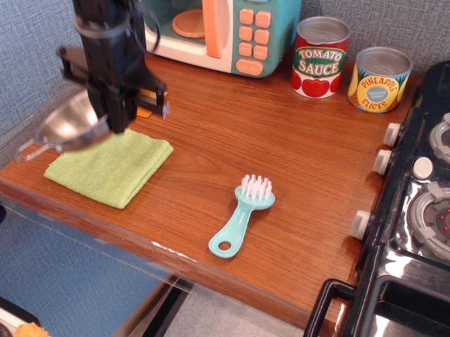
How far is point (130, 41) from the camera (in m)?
0.335
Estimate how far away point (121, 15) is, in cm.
31.3
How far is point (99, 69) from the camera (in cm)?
33.8
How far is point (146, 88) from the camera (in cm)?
33.7
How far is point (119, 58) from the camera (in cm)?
33.0
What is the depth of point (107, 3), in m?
0.290
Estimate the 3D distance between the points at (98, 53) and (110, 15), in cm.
3.8
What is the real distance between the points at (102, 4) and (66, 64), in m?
0.095
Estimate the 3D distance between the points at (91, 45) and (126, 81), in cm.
3.7
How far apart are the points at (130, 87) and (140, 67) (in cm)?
2.3
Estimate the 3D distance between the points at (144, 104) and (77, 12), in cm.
8.7
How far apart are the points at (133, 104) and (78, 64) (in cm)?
5.4
